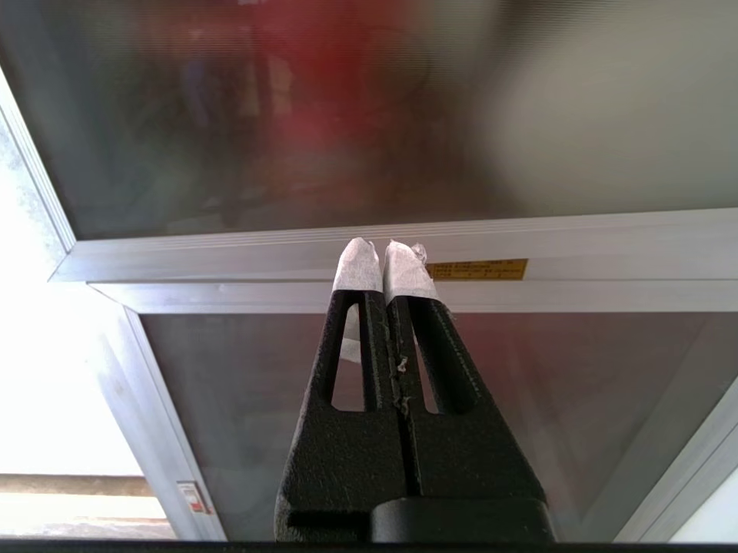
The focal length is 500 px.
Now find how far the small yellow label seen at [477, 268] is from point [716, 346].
Roughly 23.3 cm in a straight line.
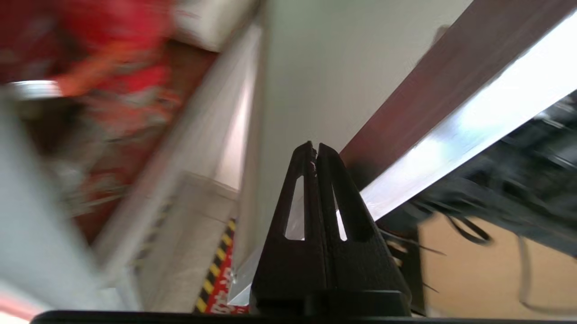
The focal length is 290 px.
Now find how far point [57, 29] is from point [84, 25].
Roughly 2.1 cm in a straight line.
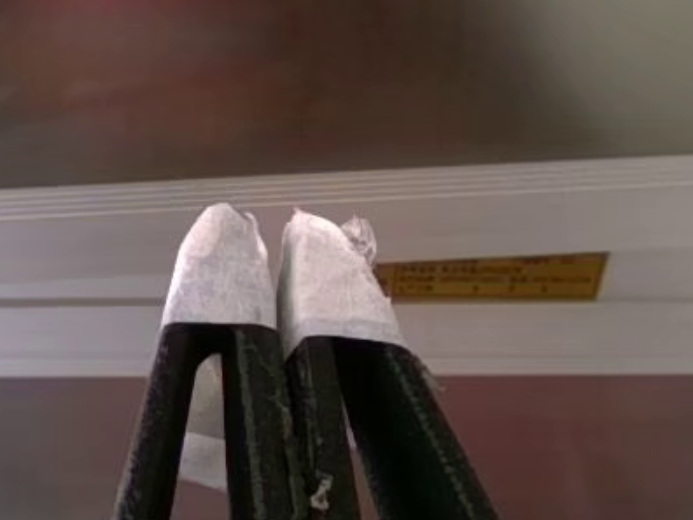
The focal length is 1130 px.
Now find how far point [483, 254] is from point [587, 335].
Roughly 5.1 cm in a straight line.
